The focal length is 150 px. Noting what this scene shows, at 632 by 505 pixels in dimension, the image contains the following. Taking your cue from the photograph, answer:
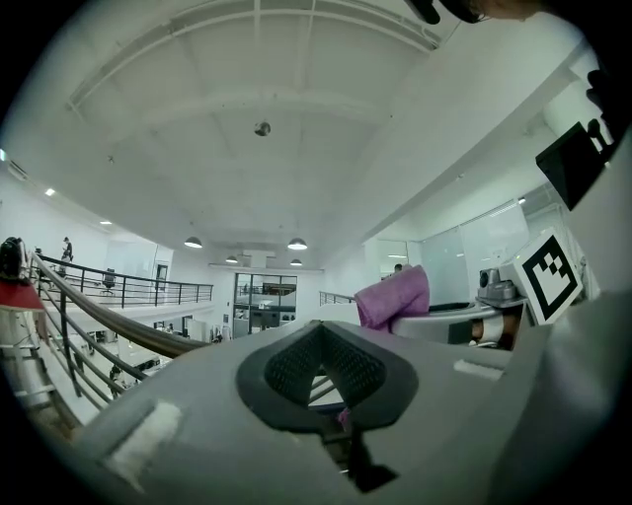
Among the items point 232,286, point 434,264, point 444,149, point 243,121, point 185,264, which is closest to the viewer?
point 444,149

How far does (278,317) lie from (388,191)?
7189 mm

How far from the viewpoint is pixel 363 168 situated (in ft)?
8.289

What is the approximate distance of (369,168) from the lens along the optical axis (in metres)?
2.301

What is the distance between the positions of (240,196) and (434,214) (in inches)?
190.73

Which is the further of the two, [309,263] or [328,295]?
[309,263]

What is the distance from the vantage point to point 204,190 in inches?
126.11

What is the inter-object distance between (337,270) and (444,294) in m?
3.305

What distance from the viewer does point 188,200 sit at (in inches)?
135.44

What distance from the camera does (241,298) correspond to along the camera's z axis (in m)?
6.827

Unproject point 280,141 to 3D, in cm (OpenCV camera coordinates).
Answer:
(-66.5, -189.4, 228.3)

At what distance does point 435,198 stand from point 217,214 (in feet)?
20.051

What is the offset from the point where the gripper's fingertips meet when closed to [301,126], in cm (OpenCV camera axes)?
(-28.0, -202.1, 191.1)

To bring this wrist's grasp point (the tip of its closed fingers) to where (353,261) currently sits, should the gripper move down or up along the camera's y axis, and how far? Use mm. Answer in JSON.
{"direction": "down", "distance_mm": 299}

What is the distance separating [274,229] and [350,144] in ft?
12.677

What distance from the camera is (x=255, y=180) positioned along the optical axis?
10.251 ft

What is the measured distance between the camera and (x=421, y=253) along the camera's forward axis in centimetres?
334.6

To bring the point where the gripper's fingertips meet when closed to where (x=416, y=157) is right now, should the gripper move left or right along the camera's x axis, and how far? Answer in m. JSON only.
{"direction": "right", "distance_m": 1.006}

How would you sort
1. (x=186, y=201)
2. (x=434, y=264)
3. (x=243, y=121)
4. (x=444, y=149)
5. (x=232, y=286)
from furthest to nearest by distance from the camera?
(x=232, y=286)
(x=186, y=201)
(x=434, y=264)
(x=243, y=121)
(x=444, y=149)

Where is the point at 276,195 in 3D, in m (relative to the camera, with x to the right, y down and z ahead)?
(-1.077, -1.364, 3.691)

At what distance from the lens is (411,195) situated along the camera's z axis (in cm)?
139.0

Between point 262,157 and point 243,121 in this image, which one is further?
point 262,157

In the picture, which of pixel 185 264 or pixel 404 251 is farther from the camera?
pixel 185 264

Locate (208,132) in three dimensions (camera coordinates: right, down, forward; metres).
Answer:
(-1.909, -2.019, 1.861)

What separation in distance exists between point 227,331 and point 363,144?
8564 millimetres

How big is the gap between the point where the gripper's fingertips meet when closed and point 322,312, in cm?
186.4

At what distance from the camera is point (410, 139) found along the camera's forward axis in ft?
4.244
